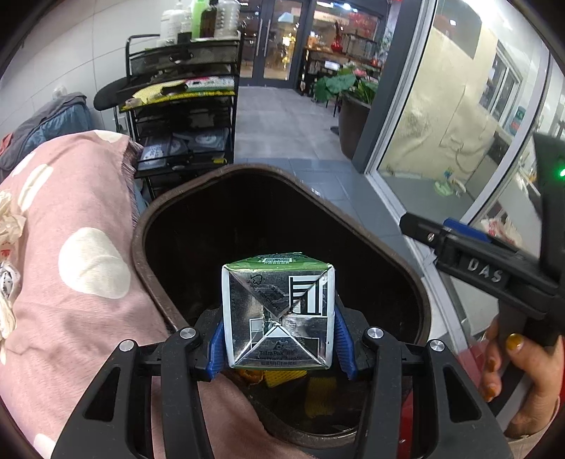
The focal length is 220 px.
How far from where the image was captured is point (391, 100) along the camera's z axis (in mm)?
1077

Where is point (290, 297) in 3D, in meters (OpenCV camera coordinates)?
(0.003, 0.027, 0.083)

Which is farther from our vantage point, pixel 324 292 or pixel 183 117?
pixel 183 117

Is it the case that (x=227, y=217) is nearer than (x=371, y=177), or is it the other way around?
(x=227, y=217)

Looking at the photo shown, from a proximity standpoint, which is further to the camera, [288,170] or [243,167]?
[288,170]

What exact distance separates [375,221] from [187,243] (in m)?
1.184

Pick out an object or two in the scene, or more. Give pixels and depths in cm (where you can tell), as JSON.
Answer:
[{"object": "pink polka-dot blanket", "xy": [70, 283]}, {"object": "green drink carton", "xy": [279, 311], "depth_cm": 8.2}]

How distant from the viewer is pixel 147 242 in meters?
0.184

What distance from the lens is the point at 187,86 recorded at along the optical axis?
1.337 ft

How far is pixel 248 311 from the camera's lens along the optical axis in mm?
82

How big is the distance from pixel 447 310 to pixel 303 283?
1250 mm

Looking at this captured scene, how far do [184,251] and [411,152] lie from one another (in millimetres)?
1712

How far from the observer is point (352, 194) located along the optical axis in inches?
54.24

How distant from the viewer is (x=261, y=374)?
1.126 ft

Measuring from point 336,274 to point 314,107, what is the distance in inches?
133.00

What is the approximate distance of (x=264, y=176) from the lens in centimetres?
28.0

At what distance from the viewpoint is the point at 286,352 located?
0.078m

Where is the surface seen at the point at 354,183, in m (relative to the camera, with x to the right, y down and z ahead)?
(0.512, -0.332, 1.466)
